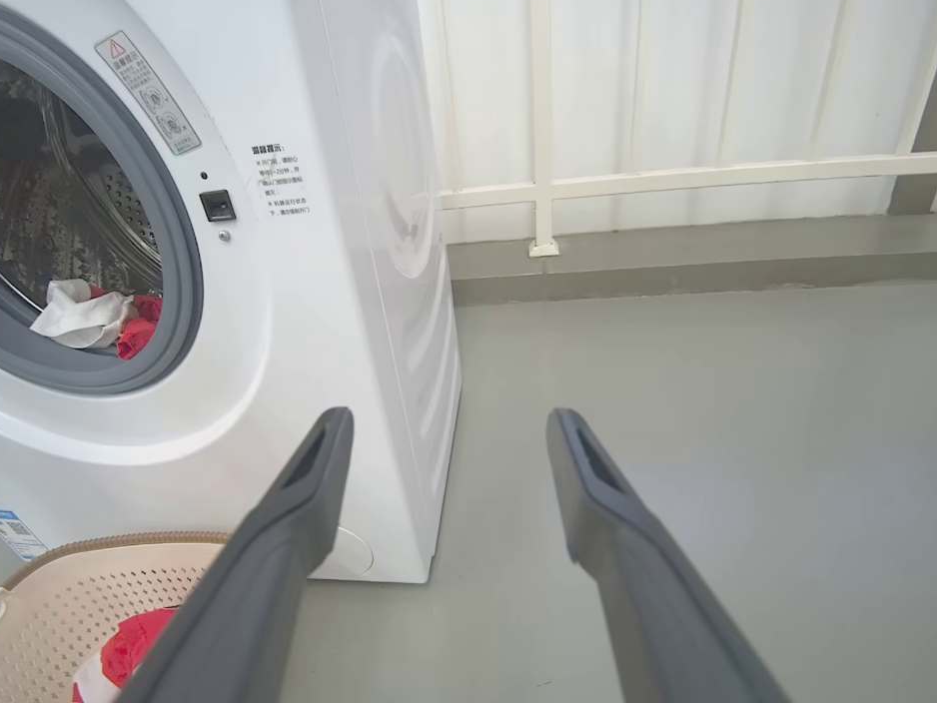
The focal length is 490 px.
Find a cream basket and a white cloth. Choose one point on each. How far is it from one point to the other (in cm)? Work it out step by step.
Cream basket: at (46, 602), depth ≈ 49.1 cm
White cloth: at (79, 313), depth ≈ 48.9 cm
Difference in the image plane ≈ 30.3 cm
Depth difference = 49.1 - 48.9 = 0.2 cm
Distance = √(difference in the image plane² + depth difference²) = √(30.3² + 0.2²) = 30.3 cm
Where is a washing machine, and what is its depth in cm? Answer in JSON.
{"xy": [314, 313], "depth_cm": 35.4}
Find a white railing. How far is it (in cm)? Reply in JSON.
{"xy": [693, 175], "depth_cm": 97.3}
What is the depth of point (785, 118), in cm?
93.2
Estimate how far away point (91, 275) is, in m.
0.55
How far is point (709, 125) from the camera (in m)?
0.95
